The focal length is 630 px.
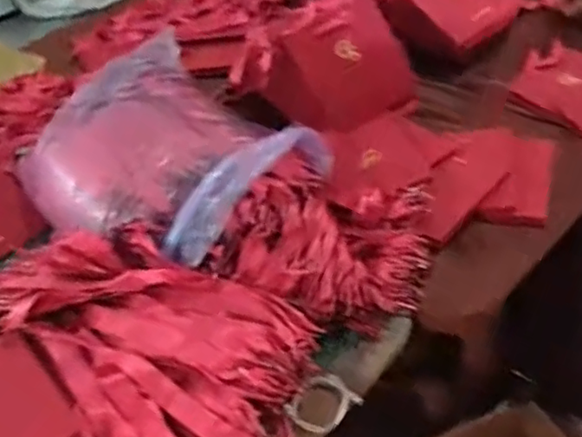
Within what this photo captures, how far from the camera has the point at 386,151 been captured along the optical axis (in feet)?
2.332

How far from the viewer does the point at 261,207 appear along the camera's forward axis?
590mm

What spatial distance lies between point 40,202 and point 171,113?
175mm

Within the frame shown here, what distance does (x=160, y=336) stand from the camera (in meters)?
0.540

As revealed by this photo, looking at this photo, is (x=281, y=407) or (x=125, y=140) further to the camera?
(x=125, y=140)

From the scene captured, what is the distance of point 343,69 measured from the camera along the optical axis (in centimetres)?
78.8

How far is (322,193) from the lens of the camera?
62.5 cm

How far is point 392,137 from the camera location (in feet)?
2.385

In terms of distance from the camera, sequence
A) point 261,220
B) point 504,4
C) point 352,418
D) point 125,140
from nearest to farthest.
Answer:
point 261,220, point 125,140, point 504,4, point 352,418

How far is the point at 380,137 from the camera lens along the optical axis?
725 millimetres

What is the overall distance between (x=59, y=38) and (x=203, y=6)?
0.812 ft

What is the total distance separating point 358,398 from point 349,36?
46.1 centimetres

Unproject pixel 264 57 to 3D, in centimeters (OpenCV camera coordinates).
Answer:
(-3.2, -19.6, 78.2)

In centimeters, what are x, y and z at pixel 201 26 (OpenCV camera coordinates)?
(-13.8, -29.5, 98.9)

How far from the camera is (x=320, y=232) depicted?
0.599 meters

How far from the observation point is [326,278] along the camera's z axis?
1.878 feet

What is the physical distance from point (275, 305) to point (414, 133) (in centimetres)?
29.6

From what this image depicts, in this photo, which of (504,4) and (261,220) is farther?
(504,4)

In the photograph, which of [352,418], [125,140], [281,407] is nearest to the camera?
[281,407]

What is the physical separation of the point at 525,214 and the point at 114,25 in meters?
0.739

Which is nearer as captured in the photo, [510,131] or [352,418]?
[510,131]

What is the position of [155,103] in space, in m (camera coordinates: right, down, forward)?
(-0.154, -0.131, 0.731)

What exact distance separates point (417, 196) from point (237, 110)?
384mm
